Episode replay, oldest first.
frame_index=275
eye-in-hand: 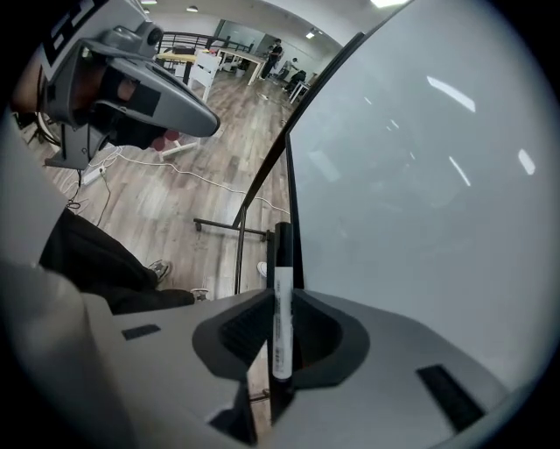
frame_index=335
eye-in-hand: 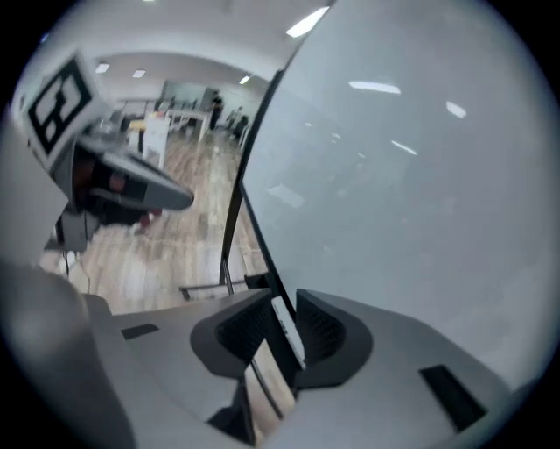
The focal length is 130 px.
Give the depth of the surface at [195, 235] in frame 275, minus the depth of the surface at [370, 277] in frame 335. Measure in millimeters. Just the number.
733

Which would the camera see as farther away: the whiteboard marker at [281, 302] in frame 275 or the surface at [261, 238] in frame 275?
surface at [261, 238] in frame 275

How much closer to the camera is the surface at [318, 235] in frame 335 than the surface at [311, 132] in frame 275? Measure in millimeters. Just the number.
86

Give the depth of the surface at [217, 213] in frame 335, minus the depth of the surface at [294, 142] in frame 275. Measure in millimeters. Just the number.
1135

